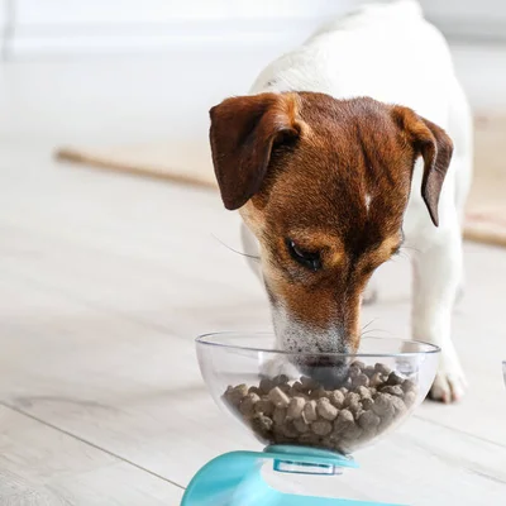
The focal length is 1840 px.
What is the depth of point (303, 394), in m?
1.04
